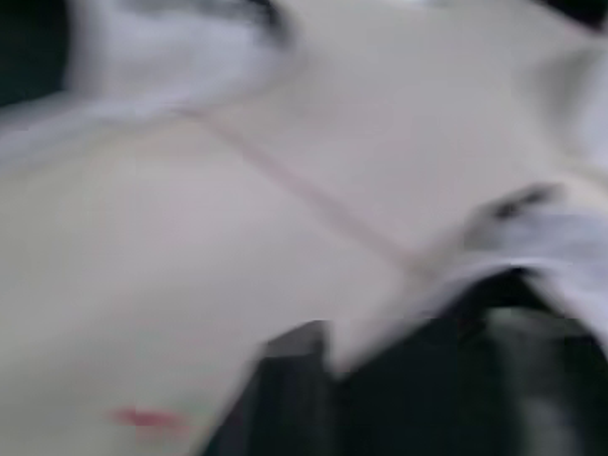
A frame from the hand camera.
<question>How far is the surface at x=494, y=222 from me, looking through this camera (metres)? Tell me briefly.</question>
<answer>About 0.278 m from the camera.</answer>
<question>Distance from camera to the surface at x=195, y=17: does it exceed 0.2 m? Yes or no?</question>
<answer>yes</answer>
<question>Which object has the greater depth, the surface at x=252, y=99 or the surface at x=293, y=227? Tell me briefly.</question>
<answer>Farther: the surface at x=252, y=99</answer>
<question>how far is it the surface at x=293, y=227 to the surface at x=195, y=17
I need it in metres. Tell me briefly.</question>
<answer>Around 0.102 m.</answer>
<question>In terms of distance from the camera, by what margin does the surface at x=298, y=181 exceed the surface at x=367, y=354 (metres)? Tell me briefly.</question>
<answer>About 0.090 m further away.</answer>
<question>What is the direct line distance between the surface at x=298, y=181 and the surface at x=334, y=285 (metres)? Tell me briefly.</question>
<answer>The distance is about 0.056 m.</answer>
